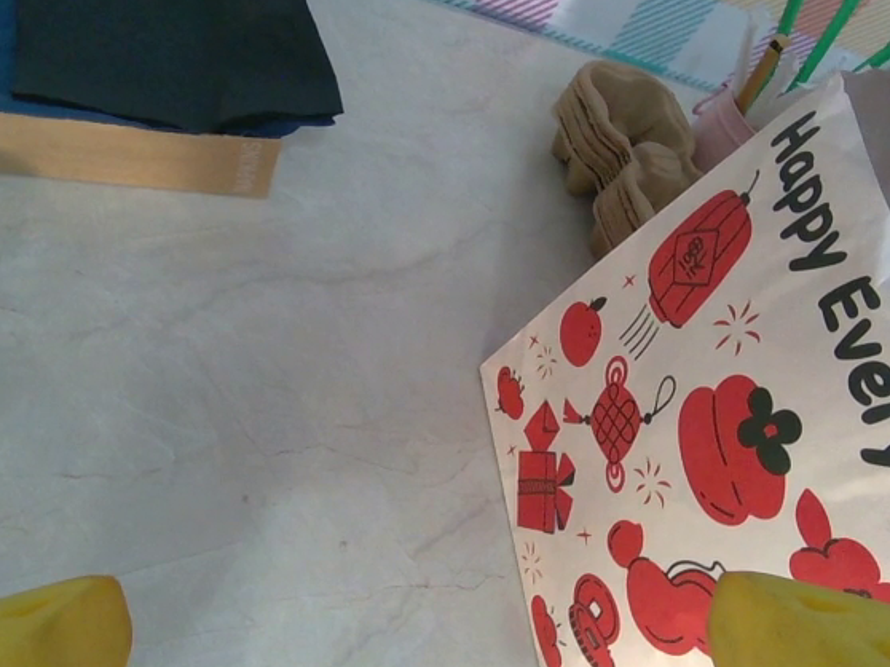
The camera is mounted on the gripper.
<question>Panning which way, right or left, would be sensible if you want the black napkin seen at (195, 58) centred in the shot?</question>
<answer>left</answer>
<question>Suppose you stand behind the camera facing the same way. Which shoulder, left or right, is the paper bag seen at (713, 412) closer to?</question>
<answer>right</answer>
